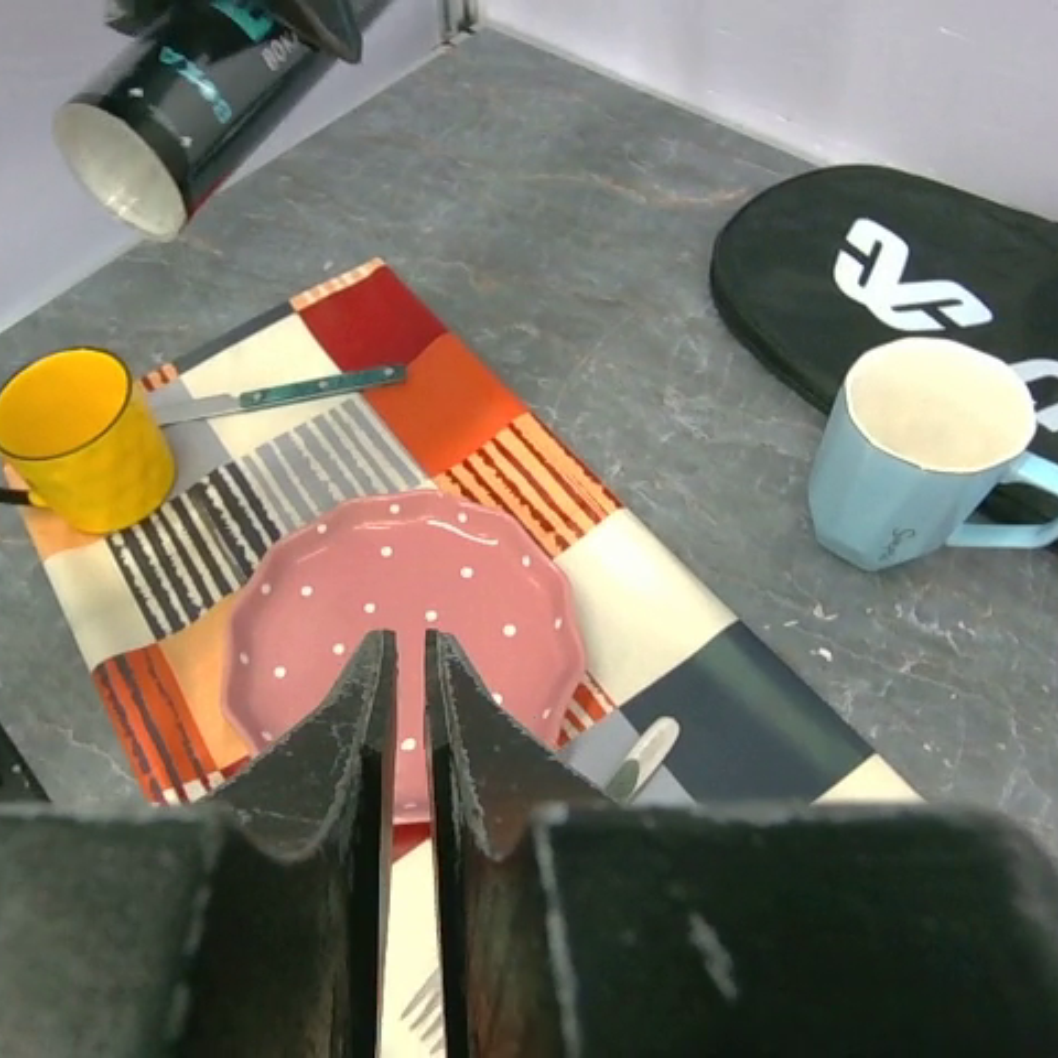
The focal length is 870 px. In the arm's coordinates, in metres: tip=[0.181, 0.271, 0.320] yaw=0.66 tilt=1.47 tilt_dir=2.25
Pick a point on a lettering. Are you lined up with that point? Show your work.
Lettering: pixel (192, 76)
Spot straight below the gripper: (497, 946)
Offset right in the image ~ -0.099 m
Offset up in the image ~ 0.292 m
Image right, in the arm's axes = (cos(yaw), sin(yaw)) = (cos(0.66), sin(0.66)) = (0.790, 0.613)
Image up, in the arm's axes = (-sin(yaw), cos(yaw)) = (-0.613, 0.790)
Move = offset right * image right + offset up * image up = -0.099 * (0.790, 0.613) + 0.292 * (-0.613, 0.790) = (-0.257, 0.170) m
Target = tip + move = (0.181, 0.271) + (-0.257, 0.170) = (-0.076, 0.441) m
Distance to move = sqrt((-0.257)**2 + 0.170**2) = 0.308 m
Lined up (within 0.02 m)? 0.308 >= 0.02, so no
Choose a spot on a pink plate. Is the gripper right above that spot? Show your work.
Pink plate: pixel (408, 563)
Spot straight below the gripper: (497, 946)
Offset right in the image ~ -0.040 m
Offset up in the image ~ 0.204 m
Image right, in the arm's axes = (cos(yaw), sin(yaw)) = (cos(0.66), sin(0.66)) = (0.790, 0.613)
Image up, in the arm's axes = (-sin(yaw), cos(yaw)) = (-0.613, 0.790)
Move = offset right * image right + offset up * image up = -0.040 * (0.790, 0.613) + 0.204 * (-0.613, 0.790) = (-0.157, 0.137) m
Target = tip + move = (0.181, 0.271) + (-0.157, 0.137) = (0.024, 0.408) m
Distance to move = sqrt((-0.157)**2 + 0.137**2) = 0.208 m
Lined up (within 0.02 m)? 0.208 >= 0.02, so no
